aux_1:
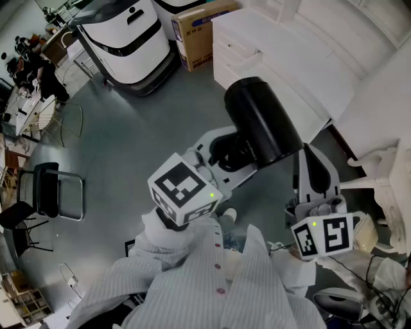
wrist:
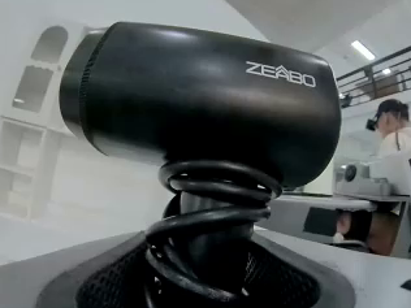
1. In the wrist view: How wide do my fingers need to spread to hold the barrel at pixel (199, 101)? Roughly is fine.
6 cm wide.
